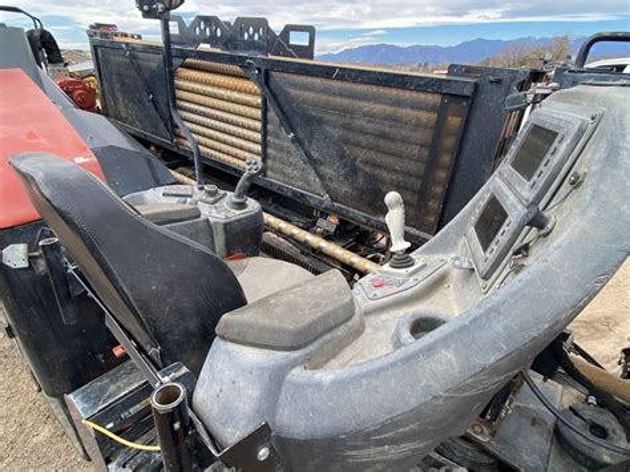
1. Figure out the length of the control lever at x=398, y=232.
That's around 18.6 centimeters.
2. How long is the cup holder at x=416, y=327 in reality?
I make the cup holder at x=416, y=327 about 10.7 centimeters.
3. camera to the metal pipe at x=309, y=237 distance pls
Maybe 223.6 centimeters.
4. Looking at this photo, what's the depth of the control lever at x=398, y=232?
About 123.3 centimeters.
